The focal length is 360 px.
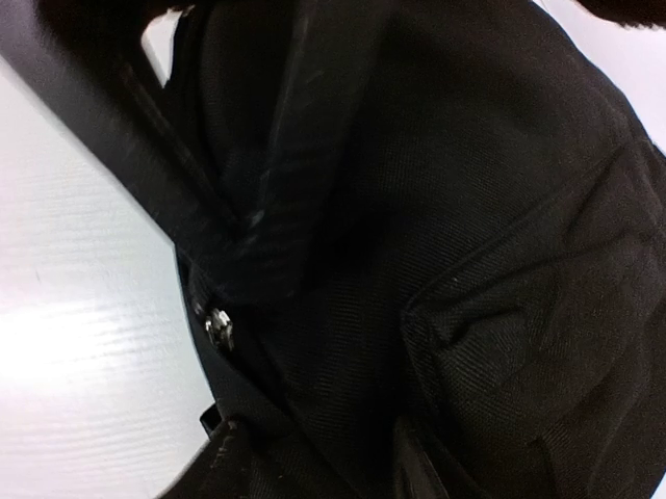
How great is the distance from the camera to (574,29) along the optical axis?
39.6cm

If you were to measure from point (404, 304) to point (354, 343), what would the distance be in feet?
0.068

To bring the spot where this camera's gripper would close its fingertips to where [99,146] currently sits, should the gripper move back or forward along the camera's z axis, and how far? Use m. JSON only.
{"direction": "back", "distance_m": 0.048}

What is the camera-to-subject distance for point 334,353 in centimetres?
10.4

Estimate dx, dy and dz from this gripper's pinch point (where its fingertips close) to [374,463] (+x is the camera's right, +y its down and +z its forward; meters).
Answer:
(0.013, 0.014, 0.002)

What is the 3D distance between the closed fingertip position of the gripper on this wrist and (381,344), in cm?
3.0

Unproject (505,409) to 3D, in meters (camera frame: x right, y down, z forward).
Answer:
(0.063, 0.056, 0.107)

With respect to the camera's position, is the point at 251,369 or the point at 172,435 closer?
the point at 251,369

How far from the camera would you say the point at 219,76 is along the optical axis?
12.0 centimetres

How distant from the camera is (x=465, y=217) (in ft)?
0.408

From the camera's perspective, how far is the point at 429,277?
11.5 centimetres

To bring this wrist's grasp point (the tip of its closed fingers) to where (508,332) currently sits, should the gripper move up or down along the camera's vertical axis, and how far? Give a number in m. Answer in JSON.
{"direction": "up", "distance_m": 0.022}

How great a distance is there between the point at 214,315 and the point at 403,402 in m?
0.064

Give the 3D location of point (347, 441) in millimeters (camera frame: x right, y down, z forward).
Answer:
(6, 57, 96)

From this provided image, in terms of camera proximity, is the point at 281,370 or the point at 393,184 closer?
the point at 281,370

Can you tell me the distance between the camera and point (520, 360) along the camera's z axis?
0.114 metres

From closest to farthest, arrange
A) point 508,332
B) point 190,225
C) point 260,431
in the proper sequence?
1. point 190,225
2. point 260,431
3. point 508,332

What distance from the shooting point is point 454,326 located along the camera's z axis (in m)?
0.110

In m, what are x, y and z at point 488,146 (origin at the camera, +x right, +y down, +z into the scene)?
(0.069, -0.044, 0.137)

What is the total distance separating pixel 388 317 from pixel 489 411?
1.97 inches

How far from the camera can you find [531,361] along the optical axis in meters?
0.115

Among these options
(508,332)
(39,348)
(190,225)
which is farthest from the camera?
(39,348)

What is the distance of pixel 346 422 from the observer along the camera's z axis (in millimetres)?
98

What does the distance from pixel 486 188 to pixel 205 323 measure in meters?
0.113

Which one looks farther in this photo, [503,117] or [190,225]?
[503,117]

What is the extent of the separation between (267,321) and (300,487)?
2.06 inches

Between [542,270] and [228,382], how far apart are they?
0.122 metres
